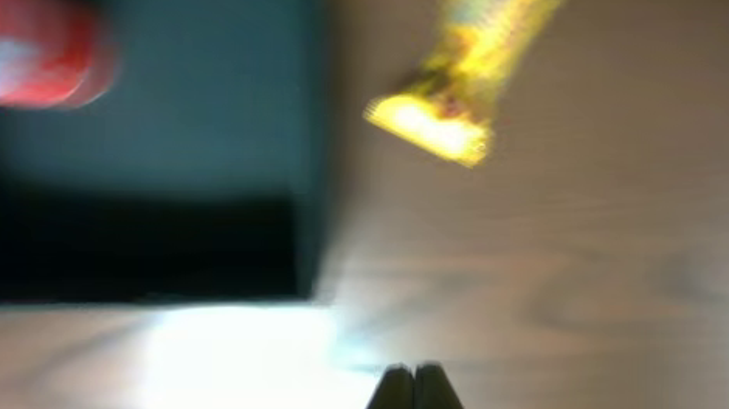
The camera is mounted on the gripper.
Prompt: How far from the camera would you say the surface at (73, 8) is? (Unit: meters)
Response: 0.272

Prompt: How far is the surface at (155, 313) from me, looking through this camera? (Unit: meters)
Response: 0.328

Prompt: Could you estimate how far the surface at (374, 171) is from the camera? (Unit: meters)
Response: 0.309

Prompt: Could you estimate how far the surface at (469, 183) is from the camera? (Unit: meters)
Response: 0.308

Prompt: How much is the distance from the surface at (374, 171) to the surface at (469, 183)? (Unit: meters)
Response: 0.059

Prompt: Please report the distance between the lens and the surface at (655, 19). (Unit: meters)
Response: 0.290

